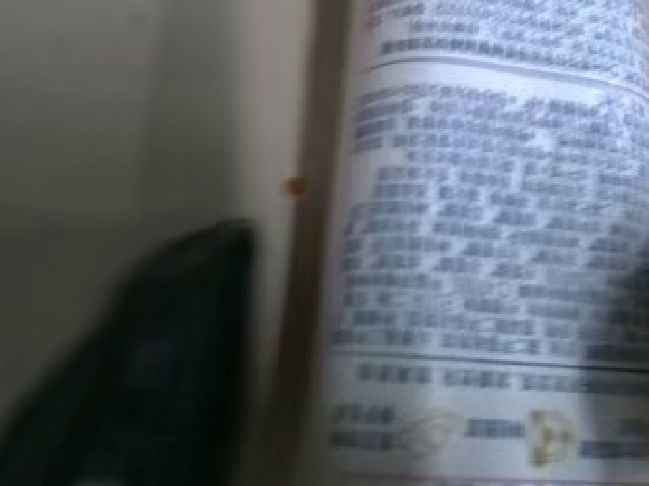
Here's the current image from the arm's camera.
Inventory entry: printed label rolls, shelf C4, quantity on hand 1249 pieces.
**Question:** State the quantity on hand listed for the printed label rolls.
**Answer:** 1249 pieces

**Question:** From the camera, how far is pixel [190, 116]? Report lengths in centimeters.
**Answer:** 11.5 cm.

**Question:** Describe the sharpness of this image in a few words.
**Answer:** Blurry, with unreadable text

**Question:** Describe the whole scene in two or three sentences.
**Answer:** A pale surface covered in rows of dark printed text fills the right side, with dark lines dividing the text and a couple of yellowish marks near the bottom. A brownish vertical edge with a small orange spot runs beside it, next to a plain greyish area. A dark, tapered shape reaches in from the lower left.

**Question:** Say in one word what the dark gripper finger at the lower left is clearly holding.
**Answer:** Nothing

